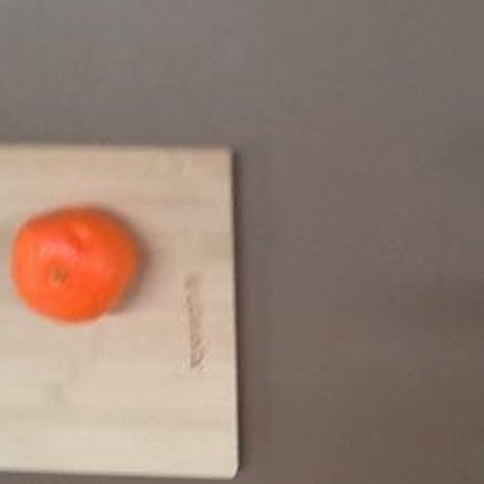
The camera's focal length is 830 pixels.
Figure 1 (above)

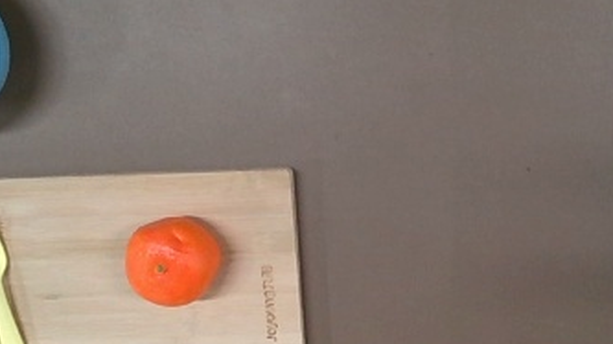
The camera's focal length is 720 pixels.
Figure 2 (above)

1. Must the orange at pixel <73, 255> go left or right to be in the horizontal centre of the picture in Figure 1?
right
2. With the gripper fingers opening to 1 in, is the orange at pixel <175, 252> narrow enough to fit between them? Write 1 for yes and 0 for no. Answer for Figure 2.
0
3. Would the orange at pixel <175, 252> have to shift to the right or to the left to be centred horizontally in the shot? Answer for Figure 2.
right
